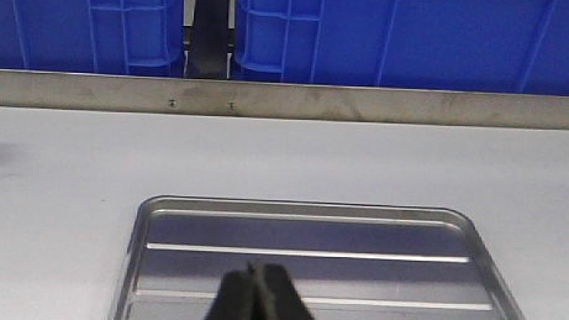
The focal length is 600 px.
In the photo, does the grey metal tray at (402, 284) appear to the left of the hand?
Nope.
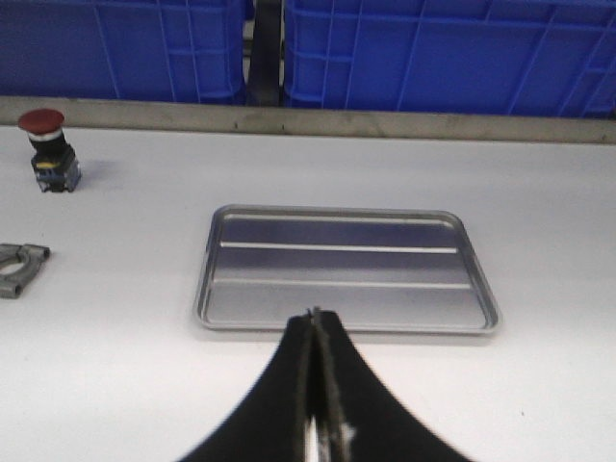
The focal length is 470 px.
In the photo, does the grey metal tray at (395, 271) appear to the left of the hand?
Nope.
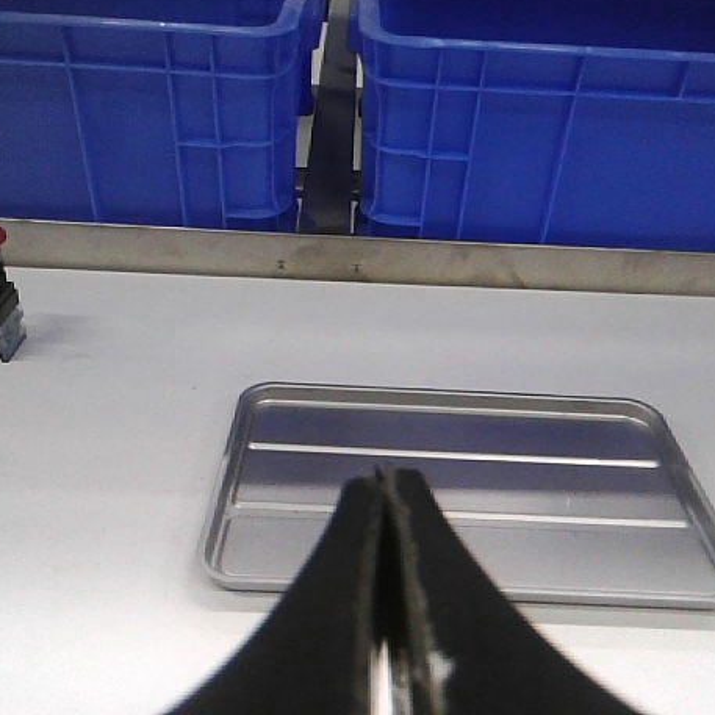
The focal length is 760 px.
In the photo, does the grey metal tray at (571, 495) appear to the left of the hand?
Nope.
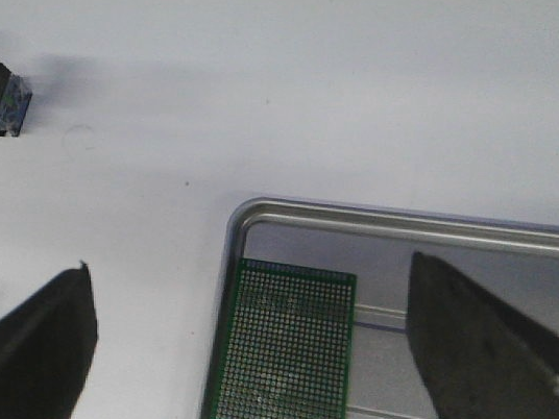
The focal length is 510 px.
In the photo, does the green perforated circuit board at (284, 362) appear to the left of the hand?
Nope.
